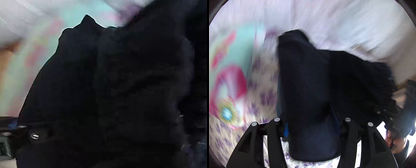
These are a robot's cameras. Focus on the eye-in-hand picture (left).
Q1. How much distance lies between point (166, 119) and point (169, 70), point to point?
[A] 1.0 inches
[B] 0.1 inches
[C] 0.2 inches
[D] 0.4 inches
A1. A

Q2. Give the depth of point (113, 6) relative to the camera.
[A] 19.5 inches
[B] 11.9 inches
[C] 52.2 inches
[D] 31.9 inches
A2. A

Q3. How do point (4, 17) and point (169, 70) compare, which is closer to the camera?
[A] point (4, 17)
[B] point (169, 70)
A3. B

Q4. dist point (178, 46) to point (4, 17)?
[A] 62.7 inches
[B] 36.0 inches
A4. B

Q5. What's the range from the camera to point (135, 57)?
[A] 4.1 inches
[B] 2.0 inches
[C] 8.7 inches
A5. A

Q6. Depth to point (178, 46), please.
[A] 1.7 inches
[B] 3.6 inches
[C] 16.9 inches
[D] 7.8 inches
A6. B

